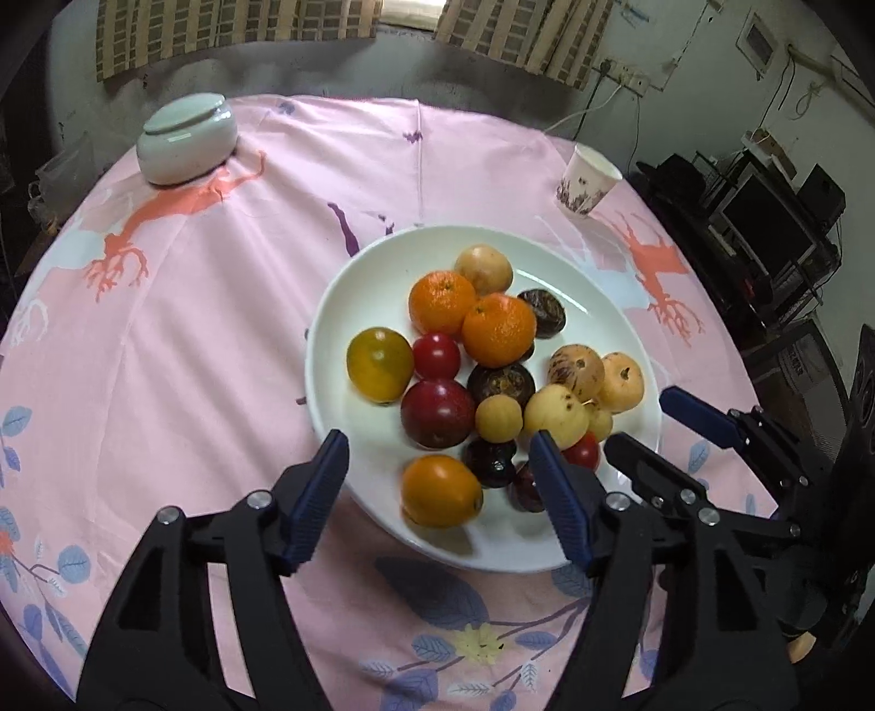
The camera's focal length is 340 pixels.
After mirroring the image horizontally, which of the two has the smaller x coordinate, the pale green lidded jar or the orange-yellow tomato at [442, 491]?
=> the orange-yellow tomato
Which way does the pale green lidded jar slide in the picture if it's pulled toward the orange-yellow tomato at [442, 491], left or right?
=> right
If a horizontal line sweeps down the photo from its top edge, which would it touch first, the yellow-green tomato at [379, 364] or the orange-yellow tomato at [442, 491]?
=> the yellow-green tomato
